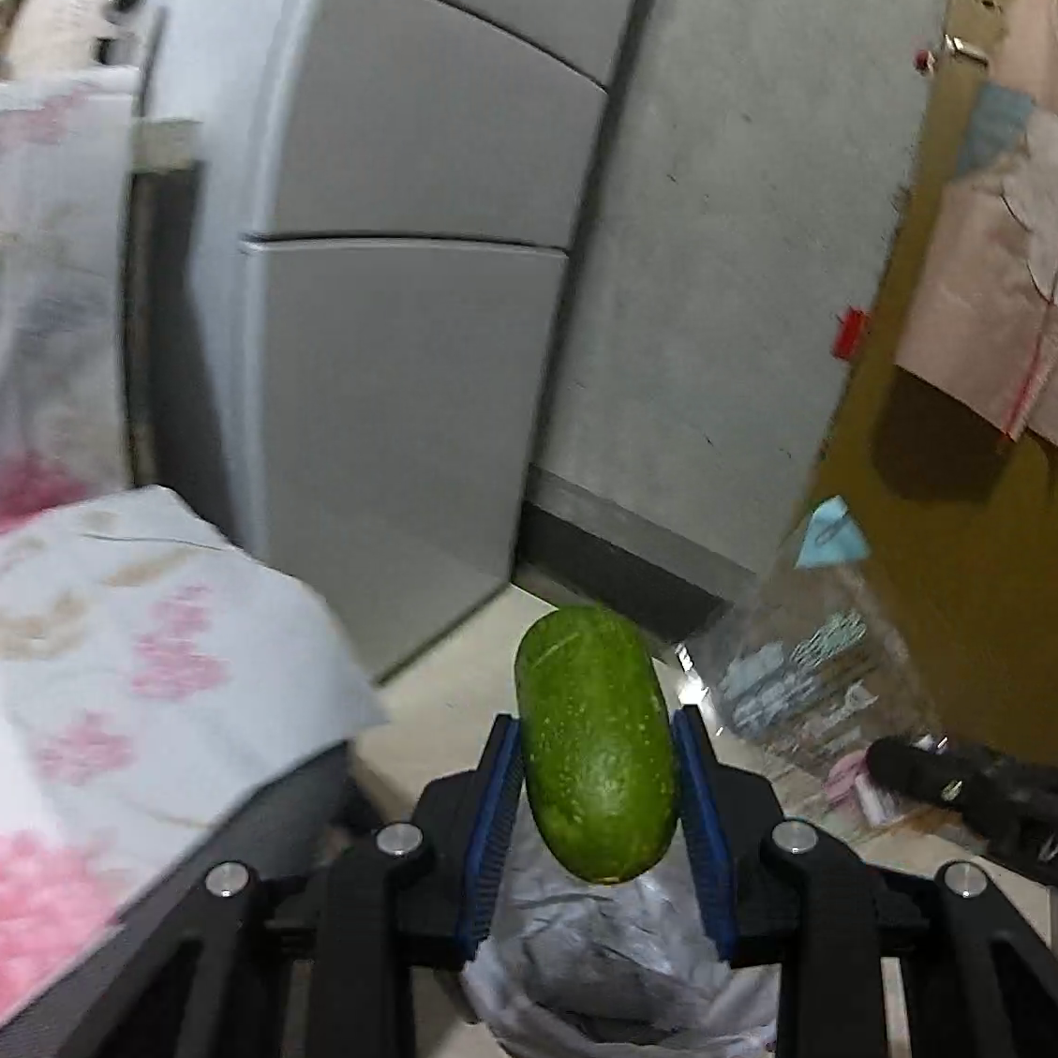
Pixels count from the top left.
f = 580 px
Input: In a mirror-image copy of the picture, is the green cucumber farther left than the grey refrigerator?
Output: yes
Input: If I put my fingers on the right side of the wrapper, from the camera's view, are they between the wrapper and the green cucumber?
Output: no
Input: In the horizontal range covered by the grey refrigerator and the wrapper, is the wrapper at the left or right end?
Output: right
Input: If a depth map placed the wrapper at the distance where the grey refrigerator really is, would the mapped distance for the wrapper be too low or too high?
Output: too high
